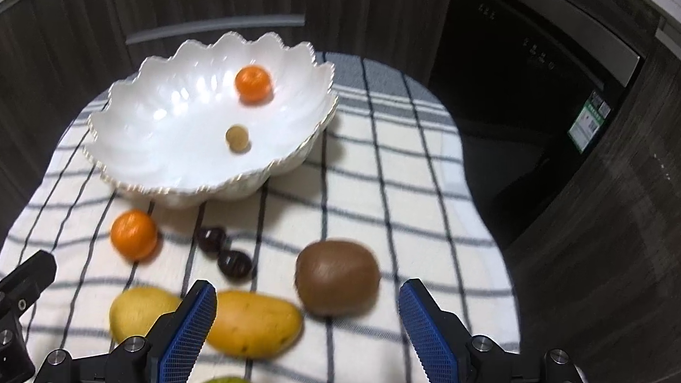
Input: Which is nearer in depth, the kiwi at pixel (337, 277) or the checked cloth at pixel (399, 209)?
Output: The kiwi.
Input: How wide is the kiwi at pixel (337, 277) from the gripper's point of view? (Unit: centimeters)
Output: ~6.1cm.
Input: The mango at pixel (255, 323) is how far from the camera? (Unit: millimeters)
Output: ~185mm.
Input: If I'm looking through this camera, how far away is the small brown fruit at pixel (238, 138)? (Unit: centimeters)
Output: ~30.5cm.
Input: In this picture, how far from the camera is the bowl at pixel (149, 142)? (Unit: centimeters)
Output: ~32.6cm.
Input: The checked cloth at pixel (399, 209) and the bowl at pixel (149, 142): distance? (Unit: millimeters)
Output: ~301mm.
